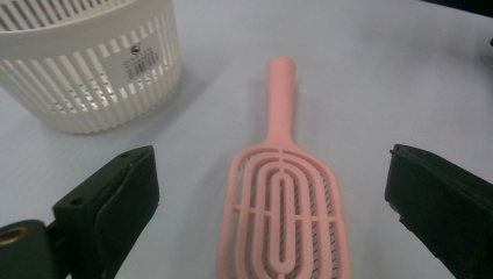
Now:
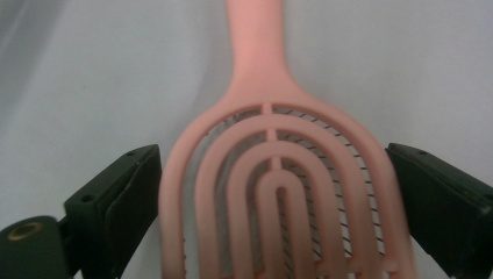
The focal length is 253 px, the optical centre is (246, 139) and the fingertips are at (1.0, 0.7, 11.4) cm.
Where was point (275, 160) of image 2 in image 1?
[281, 169]
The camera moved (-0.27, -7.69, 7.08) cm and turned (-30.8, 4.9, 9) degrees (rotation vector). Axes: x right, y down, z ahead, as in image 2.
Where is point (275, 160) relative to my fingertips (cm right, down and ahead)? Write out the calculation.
In image 1: (281, 169)
Lens distortion: small
With the camera's turn undone = (281, 169) rotated by (30.8, -4.9, -9) degrees = (254, 22)
Shift in y = 22 − 160 = -138 px
Pixels from centre = 22 − 139 = -117 px
Depth = (focal length × move down − pixels from centre × move ahead) / shift = (253 × (-7.69) − (-117) × 7.08) / (-138) = (-1945.57 − (-828.36)) / (-138) = -1117.21 / (-138) = 8.1 cm
Right of the camera = (x − centre x) × depth / focal length = (275 − 246) × 8.1 / 253 = 0.9 cm
Down from the camera = (y − centre y) × depth / focal length = (160 − 139) × 8.1 / 253 = 0.7 cm
Offset = (right, down, depth) − fingertips = (0.9, 0.7, 8.1) − (1.0, 0.7, 11.4) = (-0.1, 0.0, -3.3) cm
Between the fingers? maybe
